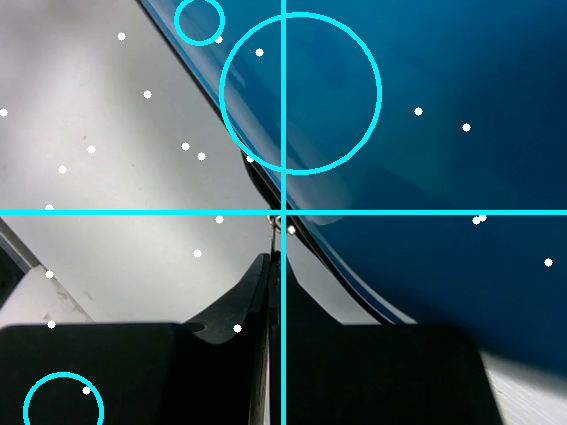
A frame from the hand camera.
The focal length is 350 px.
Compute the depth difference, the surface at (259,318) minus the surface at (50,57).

about -11.7 inches

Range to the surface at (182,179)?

about 11.7 inches

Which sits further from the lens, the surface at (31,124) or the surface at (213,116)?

the surface at (31,124)

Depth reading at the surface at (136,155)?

about 12.5 inches

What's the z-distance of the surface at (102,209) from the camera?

about 12.4 inches

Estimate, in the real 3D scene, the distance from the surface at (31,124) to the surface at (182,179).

about 7.9 inches

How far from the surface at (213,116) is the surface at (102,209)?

about 5.2 inches

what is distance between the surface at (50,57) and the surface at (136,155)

about 7.0 inches

